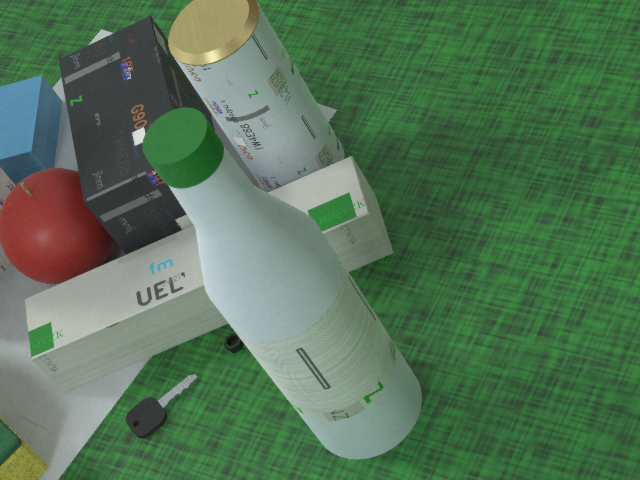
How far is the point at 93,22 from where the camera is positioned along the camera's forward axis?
114.0cm

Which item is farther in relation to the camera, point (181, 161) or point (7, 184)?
point (7, 184)

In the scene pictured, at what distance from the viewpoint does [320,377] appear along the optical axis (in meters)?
0.791

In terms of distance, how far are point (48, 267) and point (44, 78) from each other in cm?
17.3

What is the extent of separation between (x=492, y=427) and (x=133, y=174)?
0.244 meters

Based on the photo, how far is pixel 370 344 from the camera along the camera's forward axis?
2.628 ft

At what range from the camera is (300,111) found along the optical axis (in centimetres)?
92.0

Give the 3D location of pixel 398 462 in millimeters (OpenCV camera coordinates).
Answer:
(40, 112, 842)

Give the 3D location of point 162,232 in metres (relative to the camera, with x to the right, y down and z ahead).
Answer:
(-0.090, -0.004, 0.952)

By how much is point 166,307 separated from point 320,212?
0.326 feet

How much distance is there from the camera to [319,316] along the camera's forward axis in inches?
30.05

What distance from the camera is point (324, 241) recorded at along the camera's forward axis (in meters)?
0.762

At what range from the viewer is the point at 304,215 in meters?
0.763

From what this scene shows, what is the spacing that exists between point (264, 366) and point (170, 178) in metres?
0.136

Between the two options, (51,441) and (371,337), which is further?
(51,441)

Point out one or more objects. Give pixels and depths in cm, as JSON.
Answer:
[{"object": "bottle", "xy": [287, 295], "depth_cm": 74.5}, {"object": "box", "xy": [170, 289], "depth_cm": 91.4}]

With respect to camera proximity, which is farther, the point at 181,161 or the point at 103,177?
the point at 103,177

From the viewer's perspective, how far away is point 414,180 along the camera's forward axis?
0.947m
